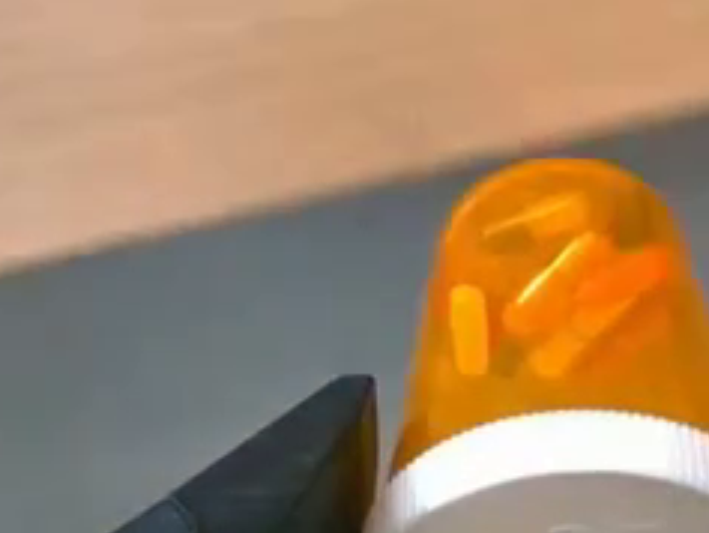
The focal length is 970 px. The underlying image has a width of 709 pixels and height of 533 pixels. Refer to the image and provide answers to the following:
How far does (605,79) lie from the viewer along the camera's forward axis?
0.15 metres

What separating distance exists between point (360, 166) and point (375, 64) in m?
0.02

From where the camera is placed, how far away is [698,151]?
19.5 cm

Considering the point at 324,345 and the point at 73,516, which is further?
the point at 73,516

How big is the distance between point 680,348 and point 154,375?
0.16 metres

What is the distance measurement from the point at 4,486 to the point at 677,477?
0.21m

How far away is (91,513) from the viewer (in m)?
0.25

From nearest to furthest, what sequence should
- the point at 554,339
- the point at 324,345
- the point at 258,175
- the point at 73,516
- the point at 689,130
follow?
the point at 554,339
the point at 258,175
the point at 689,130
the point at 324,345
the point at 73,516

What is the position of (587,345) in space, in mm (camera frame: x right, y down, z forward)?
(24, 8, 99)

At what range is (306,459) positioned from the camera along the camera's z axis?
85mm

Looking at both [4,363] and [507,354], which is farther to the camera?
[4,363]

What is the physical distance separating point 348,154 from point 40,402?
0.402 ft

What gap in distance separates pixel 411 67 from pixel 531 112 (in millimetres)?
21

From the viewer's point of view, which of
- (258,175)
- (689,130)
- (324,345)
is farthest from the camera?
(324,345)

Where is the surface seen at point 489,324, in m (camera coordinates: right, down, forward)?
(0.015, 0.006, 0.105)

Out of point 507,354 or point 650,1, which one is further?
point 650,1

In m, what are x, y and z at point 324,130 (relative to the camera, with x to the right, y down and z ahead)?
(-0.004, -0.023, 0.165)

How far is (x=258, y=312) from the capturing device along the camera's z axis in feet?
0.75

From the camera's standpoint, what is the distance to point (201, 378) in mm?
236

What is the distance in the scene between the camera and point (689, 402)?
0.300 ft

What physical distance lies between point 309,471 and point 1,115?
117 mm

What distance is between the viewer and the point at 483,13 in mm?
153

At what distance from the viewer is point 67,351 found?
0.794 feet
